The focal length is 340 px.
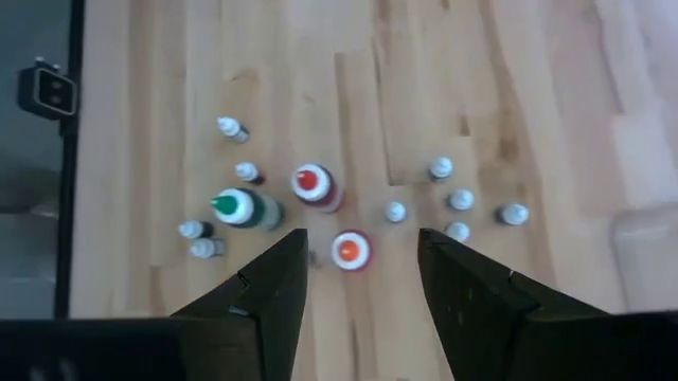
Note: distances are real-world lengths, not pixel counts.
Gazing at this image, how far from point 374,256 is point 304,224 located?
0.078m

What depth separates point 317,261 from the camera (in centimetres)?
34.9

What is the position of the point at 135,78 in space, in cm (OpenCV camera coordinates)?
(-24.5, -13.5, 41.6)

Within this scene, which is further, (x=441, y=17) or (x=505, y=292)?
(x=441, y=17)

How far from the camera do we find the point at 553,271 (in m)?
0.316

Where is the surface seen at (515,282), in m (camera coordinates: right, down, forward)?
(0.038, 0.020, 0.072)

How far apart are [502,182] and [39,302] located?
1.696ft

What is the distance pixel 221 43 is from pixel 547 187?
0.388 meters

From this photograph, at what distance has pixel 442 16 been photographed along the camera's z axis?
1.231 ft

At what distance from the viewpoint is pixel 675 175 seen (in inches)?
12.43

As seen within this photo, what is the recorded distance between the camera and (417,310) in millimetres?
327

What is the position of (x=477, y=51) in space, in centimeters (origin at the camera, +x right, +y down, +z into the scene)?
(14.9, -14.7, 36.3)

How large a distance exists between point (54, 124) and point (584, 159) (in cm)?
59.3

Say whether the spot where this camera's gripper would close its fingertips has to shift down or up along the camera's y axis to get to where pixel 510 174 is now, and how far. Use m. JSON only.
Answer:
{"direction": "up", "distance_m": 0.034}

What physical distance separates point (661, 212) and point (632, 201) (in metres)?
0.024

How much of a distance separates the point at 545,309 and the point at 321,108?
1.110ft

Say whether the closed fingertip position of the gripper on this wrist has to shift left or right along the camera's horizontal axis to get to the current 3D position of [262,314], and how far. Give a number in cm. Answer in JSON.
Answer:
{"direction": "left", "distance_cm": 2.3}

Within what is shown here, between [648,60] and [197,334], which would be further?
[648,60]

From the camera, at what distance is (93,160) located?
0.404 metres

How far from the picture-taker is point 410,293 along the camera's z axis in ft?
1.085

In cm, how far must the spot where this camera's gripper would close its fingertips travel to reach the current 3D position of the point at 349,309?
24.7

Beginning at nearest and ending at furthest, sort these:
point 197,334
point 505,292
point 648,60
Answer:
point 197,334 < point 505,292 < point 648,60

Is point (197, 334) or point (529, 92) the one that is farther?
point (529, 92)

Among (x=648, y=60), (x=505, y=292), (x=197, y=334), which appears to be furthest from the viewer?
(x=648, y=60)

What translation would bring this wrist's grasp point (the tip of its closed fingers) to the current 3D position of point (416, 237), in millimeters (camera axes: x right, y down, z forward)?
(68, 29, 229)

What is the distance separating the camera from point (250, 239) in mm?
363

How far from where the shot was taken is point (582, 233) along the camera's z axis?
31.9 centimetres
